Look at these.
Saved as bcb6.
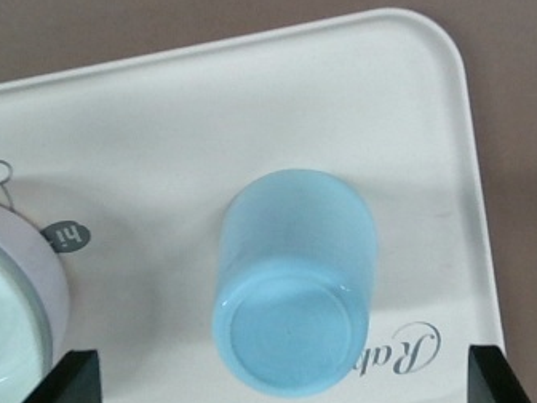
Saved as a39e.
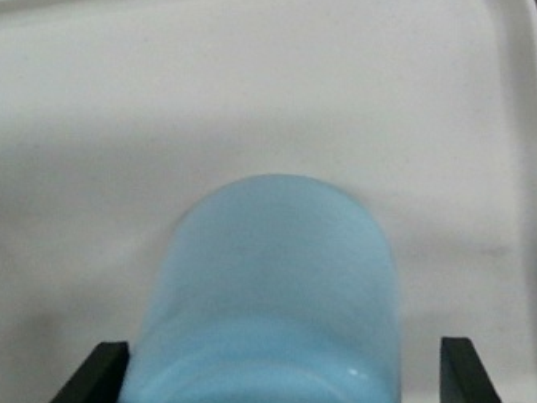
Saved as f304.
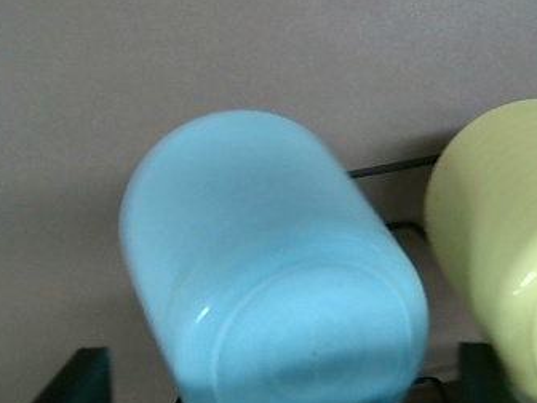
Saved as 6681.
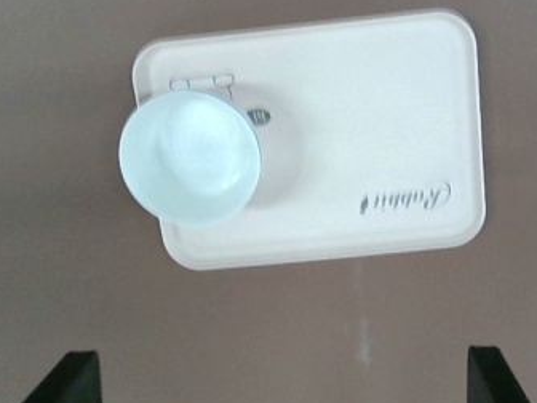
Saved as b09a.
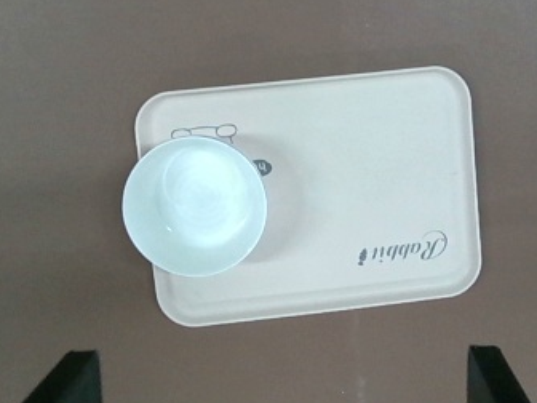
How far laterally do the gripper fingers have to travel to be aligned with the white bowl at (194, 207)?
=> That's 0.109 m to the left.
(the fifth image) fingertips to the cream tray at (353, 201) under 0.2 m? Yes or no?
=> no
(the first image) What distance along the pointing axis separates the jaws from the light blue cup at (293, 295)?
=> Approximately 0.041 m.
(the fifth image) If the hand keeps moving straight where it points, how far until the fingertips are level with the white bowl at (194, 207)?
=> The white bowl at (194, 207) is 0.390 m ahead.
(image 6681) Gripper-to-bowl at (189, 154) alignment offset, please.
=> Move 0.114 m to the left and 0.001 m up to align with the bowl at (189, 154).
